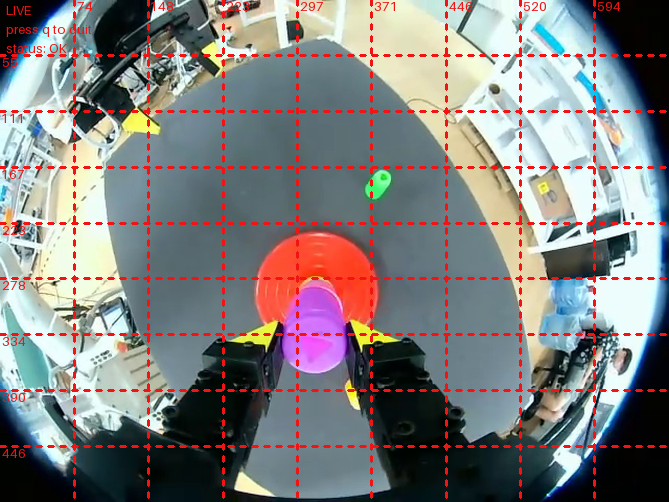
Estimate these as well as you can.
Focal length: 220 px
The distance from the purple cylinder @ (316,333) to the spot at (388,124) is 0.390 m.
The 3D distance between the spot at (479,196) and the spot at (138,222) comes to 1.591 m.
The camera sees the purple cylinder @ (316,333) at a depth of 0.083 m.
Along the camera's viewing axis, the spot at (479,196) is 1.118 m out.
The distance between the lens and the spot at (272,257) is 0.295 m.
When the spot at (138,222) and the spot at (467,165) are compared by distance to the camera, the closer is the spot at (138,222).
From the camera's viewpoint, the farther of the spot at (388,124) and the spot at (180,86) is the spot at (180,86).
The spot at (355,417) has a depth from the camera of 0.279 m.
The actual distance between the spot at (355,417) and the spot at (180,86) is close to 2.166 m.
